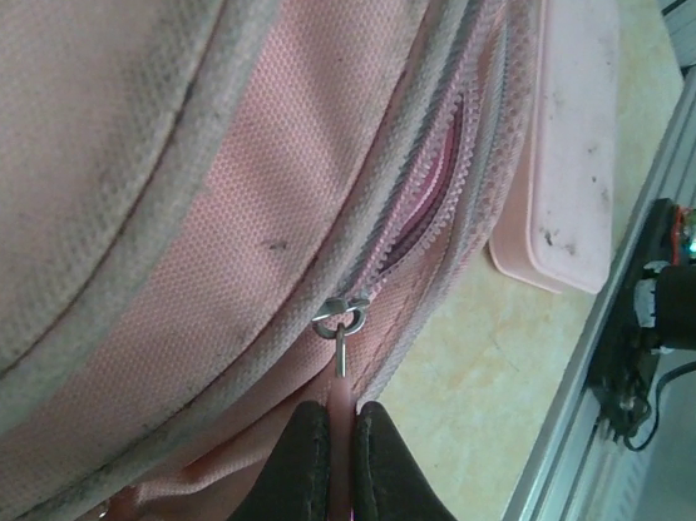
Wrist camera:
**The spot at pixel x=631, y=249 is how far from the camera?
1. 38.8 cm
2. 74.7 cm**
1.

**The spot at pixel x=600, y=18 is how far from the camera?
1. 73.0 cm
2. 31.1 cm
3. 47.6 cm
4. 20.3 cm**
2.

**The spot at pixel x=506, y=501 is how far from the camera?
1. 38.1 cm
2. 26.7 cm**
2.

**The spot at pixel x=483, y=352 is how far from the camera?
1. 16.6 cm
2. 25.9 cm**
2.

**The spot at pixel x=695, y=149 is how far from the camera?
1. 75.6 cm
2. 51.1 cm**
2.

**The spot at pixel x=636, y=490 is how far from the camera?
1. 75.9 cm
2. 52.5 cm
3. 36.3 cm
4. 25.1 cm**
3.

